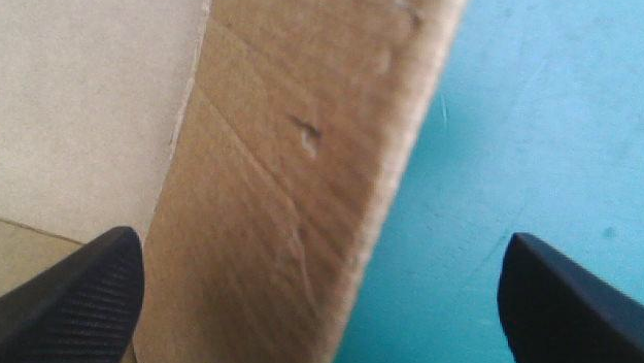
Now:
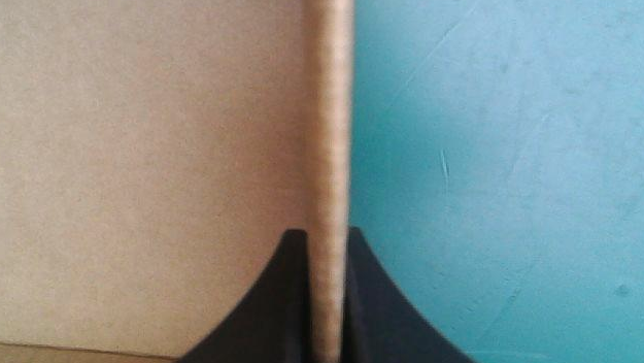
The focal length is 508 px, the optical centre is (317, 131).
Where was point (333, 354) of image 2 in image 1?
moved
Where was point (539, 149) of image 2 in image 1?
[537, 93]
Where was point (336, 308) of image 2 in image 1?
moved
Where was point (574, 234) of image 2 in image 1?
[565, 178]
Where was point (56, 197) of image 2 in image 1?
[64, 128]
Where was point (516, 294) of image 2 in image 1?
[506, 234]
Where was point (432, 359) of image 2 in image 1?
on the gripper
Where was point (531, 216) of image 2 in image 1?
[525, 159]
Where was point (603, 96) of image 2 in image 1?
[602, 43]
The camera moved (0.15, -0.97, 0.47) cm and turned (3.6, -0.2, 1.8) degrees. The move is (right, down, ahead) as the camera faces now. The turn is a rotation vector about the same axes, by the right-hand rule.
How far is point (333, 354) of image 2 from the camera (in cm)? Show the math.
In image 1: it moved, so can't triangulate
Depth ≈ 9.4 cm
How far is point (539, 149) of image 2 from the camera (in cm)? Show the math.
In image 1: (537, 93)
Lens distortion: small
Without the rotation = (537, 93) rotated by (-3.6, 0.2, -1.8) degrees = (538, 118)
Disparity in y = 118 - 149 = -31 px
Pixels from centre = 118 - 131 = -13 px
Depth = (focal length * move down - pixels from centre * move ahead) / disparity = (508 * (-0.97) - (-13) * 0.47) / (-31) = (-492.76 - (-6.11)) / (-31) = -486.65 / (-31) = 15.7 cm
